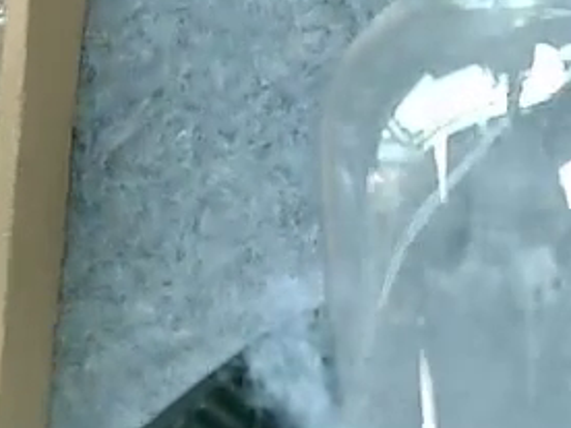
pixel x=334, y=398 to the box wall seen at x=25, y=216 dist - 15.4 cm.
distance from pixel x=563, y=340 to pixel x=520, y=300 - 0.7 cm.
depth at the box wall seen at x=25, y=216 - 25.2 cm.
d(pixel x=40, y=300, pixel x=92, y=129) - 5.0 cm.
